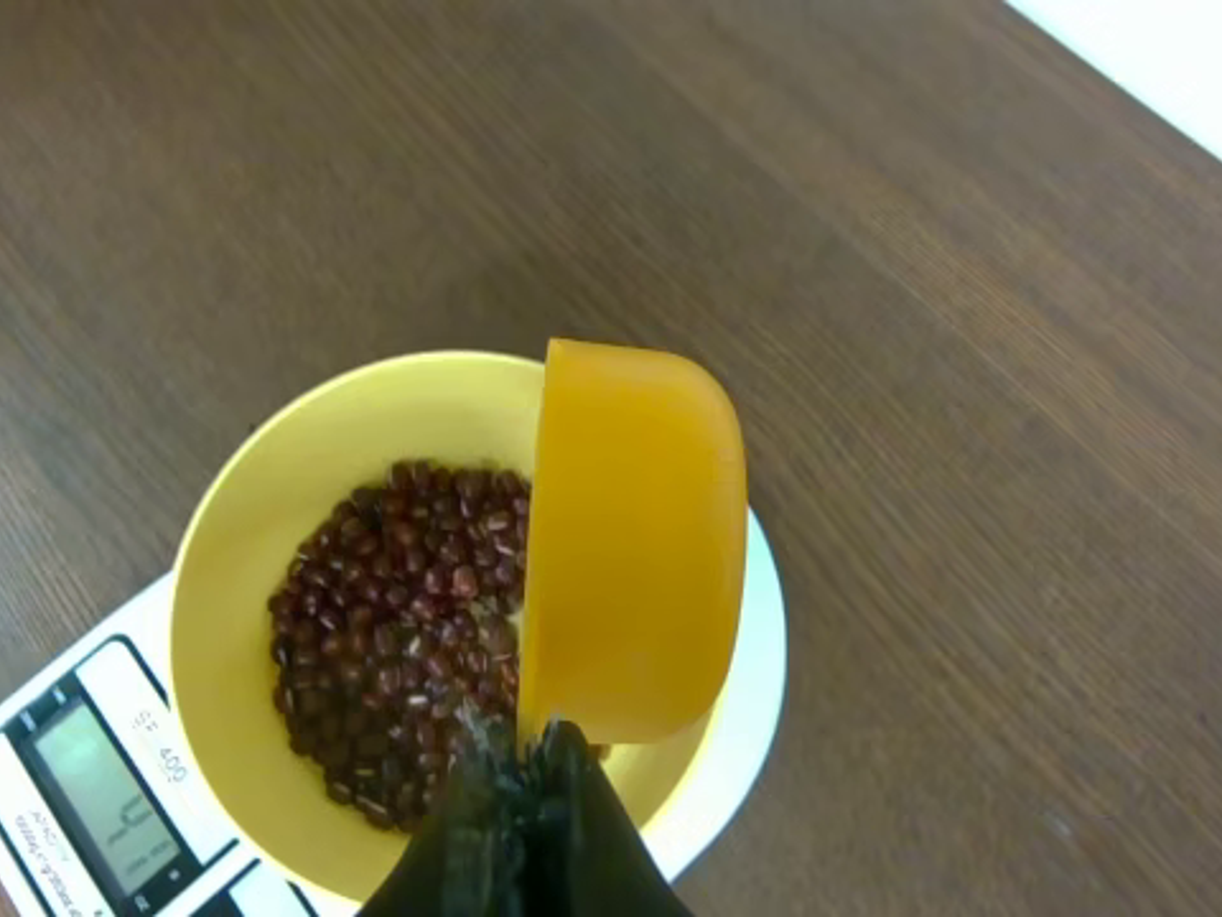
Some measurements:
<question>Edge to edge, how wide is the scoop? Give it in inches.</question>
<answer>roughly 1.2 in</answer>
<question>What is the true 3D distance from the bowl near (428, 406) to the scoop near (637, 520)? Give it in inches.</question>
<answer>roughly 4.2 in</answer>
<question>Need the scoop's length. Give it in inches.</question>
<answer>roughly 2.2 in</answer>
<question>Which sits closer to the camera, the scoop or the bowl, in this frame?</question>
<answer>the scoop</answer>
